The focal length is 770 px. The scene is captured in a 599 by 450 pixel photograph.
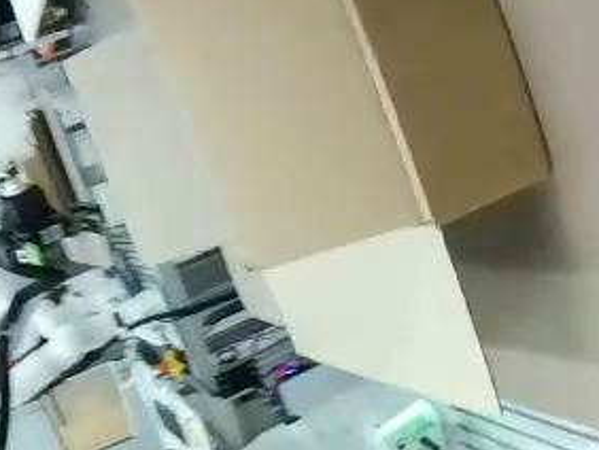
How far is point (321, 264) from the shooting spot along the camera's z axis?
24.60 inches

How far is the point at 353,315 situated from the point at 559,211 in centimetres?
19.3

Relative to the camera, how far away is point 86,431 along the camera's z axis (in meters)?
3.187

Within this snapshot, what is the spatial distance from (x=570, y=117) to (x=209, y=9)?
244 millimetres

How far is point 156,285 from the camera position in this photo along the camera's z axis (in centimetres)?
242.1

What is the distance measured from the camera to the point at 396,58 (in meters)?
0.433

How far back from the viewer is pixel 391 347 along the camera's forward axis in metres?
0.568

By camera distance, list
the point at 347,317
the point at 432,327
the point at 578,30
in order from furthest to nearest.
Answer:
1. the point at 347,317
2. the point at 432,327
3. the point at 578,30

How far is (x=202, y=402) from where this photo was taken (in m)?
2.516

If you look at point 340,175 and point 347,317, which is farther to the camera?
point 347,317

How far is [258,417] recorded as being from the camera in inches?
104.22

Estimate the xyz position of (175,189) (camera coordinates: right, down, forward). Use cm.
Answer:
(-13.9, -4.0, 85.6)

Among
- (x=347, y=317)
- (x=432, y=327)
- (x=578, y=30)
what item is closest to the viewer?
(x=578, y=30)

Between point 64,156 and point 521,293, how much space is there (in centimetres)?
199.3

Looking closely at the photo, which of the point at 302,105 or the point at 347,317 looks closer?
the point at 302,105

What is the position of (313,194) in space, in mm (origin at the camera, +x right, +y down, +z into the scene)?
(9, -20, 503)

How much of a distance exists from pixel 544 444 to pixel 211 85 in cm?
58.8

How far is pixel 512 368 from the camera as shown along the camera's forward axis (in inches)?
23.80

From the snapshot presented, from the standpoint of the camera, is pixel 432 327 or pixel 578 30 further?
pixel 432 327

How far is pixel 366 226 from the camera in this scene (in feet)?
1.578

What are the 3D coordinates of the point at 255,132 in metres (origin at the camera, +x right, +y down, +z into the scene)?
(-0.029, -0.063, 0.519)

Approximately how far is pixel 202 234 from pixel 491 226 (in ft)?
1.255

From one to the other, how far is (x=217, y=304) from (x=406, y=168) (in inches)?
79.00
